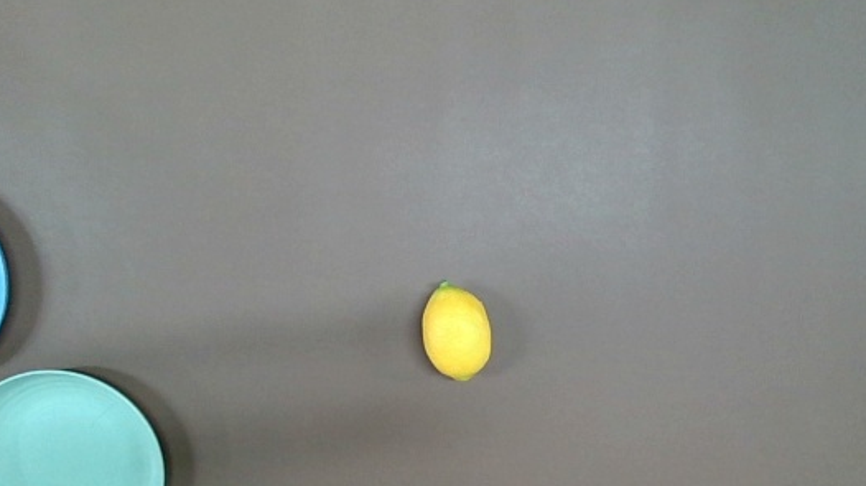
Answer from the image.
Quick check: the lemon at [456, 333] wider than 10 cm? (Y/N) N
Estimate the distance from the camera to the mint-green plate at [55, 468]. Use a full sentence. The distance between the lens and the mint-green plate at [55, 468] is 61 cm.
